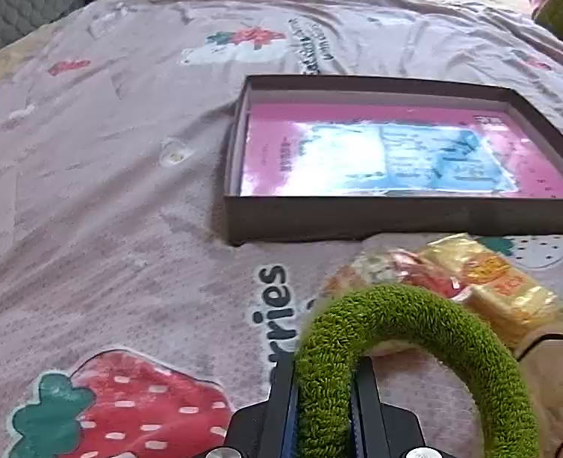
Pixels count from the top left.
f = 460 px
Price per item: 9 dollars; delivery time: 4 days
So how far away from us is the green scrunchie at pixel (410, 380) in this picture (m)? Use a full sentence. The z-distance from the camera to the green scrunchie at pixel (410, 380) is 0.207 m.
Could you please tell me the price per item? 9 dollars
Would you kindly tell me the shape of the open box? Rectangular
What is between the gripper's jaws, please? A fuzzy green loop
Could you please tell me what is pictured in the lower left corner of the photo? A red strawberry
